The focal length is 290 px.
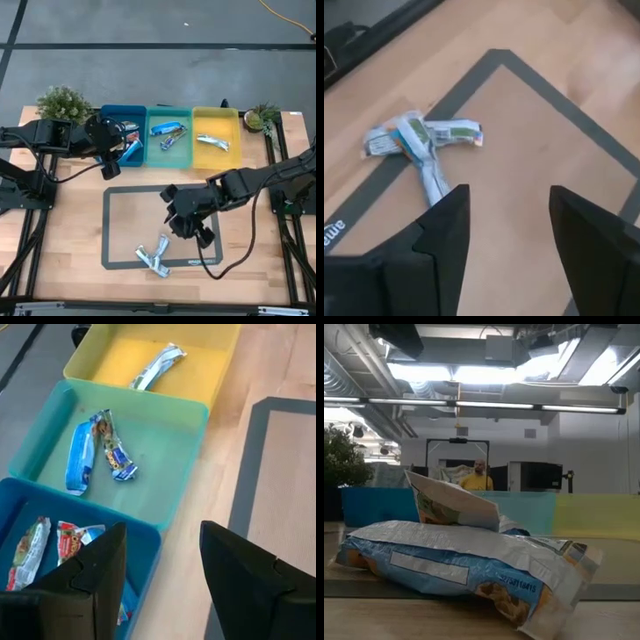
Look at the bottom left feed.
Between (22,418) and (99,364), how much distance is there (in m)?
1.369

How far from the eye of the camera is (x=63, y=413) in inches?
19.05

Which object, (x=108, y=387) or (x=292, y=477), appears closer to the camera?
(x=292, y=477)

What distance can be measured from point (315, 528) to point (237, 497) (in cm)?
10.0

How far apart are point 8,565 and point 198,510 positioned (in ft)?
0.953

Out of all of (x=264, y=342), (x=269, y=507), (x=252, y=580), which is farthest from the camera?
(x=264, y=342)

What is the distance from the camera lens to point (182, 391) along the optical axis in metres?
0.495

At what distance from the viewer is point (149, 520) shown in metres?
0.408

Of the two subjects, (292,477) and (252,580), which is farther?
(292,477)

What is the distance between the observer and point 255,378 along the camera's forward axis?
49.0 centimetres

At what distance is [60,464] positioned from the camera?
463 mm

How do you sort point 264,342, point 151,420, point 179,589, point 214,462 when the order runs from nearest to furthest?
1. point 179,589
2. point 214,462
3. point 151,420
4. point 264,342

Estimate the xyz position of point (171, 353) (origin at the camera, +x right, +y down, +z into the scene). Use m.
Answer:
(0.023, -0.227, 0.508)

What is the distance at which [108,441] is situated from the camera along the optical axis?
447mm

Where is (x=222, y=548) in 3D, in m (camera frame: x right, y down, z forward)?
(0.019, 0.019, 0.085)

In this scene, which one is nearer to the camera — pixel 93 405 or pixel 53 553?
pixel 53 553

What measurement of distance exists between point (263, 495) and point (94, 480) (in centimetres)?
24.9

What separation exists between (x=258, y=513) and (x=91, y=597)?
1.209ft

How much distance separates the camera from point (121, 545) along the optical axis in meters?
0.084

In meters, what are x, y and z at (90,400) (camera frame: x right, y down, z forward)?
(-0.118, -0.142, 0.488)

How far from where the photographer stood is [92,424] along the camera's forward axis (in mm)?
460

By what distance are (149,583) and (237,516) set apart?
14.8 centimetres

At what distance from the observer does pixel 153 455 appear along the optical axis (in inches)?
17.83
